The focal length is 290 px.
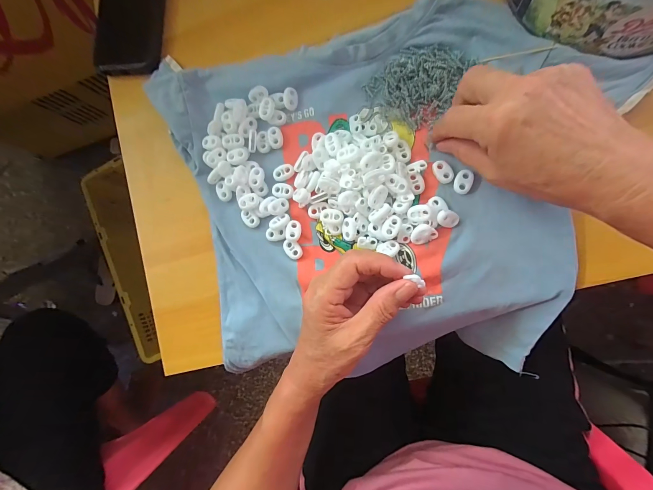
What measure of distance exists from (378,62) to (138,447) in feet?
2.878

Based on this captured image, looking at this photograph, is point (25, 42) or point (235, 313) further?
point (25, 42)

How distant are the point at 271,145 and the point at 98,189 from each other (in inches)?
24.64

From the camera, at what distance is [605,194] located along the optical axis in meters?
0.172

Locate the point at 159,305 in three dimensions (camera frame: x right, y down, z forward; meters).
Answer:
(-0.186, 0.068, 0.319)

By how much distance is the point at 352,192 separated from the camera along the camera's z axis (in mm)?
267

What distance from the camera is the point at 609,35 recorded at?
0.228 meters

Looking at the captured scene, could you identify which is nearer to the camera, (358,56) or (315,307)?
(315,307)

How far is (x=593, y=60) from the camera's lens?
24.6 cm

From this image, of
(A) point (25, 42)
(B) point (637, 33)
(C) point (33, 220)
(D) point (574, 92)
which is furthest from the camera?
(C) point (33, 220)

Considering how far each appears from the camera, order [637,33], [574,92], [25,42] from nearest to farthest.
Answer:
[574,92] < [637,33] < [25,42]

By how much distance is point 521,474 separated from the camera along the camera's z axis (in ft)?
0.970

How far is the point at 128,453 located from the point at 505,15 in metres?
0.964

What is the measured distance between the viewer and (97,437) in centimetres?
74.9

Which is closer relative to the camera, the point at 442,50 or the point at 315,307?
the point at 315,307

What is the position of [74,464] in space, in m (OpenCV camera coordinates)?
(-0.615, 0.536, 0.698)

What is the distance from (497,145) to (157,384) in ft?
3.506

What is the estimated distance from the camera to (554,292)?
0.249 metres

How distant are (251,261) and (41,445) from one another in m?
0.789

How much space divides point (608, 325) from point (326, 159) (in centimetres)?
87.1

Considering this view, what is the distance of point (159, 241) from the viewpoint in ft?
1.035

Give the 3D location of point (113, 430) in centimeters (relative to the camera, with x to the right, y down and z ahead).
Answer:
(-57.9, 50.4, 78.0)

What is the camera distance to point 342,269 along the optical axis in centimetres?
21.3
